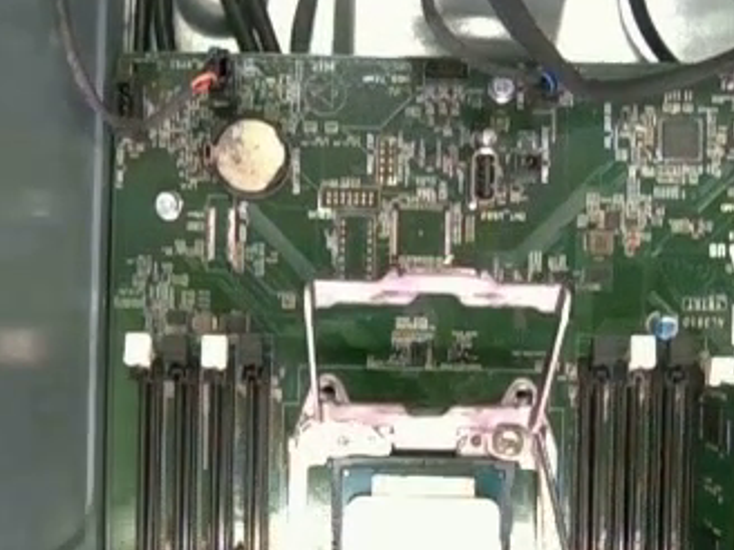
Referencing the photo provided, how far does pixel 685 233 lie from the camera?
0.254m

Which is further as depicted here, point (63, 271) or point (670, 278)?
point (670, 278)

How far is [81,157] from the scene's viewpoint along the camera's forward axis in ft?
0.782

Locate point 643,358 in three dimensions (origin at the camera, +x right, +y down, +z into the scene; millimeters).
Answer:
(74, 23, 236)

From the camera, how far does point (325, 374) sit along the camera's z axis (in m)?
0.255

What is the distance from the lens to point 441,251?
10.04 inches

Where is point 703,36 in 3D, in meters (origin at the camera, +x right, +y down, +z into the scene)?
(0.103, -0.073, 0.266)

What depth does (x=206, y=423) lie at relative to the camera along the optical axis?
25.4cm

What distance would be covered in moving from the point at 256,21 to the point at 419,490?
0.146 meters

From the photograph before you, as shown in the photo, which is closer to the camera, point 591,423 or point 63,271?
point 63,271

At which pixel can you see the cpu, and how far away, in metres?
(408, 528), 0.248 metres

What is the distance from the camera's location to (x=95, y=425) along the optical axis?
9.90 inches

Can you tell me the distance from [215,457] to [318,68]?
11.6 cm

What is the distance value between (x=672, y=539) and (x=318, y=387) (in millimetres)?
110

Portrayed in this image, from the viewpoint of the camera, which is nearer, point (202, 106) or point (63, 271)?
point (63, 271)

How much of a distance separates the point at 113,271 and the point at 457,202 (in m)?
0.101

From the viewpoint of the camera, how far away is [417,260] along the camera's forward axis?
25.5 cm

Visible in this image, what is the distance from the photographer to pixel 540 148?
25.5 centimetres
